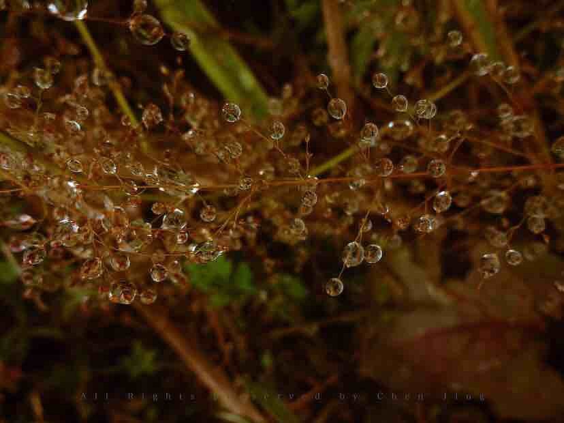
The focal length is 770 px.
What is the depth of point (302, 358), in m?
0.120
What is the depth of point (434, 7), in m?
0.112
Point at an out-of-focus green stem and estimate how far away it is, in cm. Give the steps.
Position in the image: (104, 67)
Edge pixels: (77, 20), (137, 125)
Apparent size = √((137 - 77)² + (125 - 20)²) = 121 px
Real size ≈ 1.5 cm
Distance from the camera = focal length × real size / apparent size = 770 × 1.5 / 121 = 9.5 cm
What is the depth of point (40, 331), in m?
0.125
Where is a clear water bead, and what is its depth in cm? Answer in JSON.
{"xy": [146, 29], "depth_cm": 8.1}
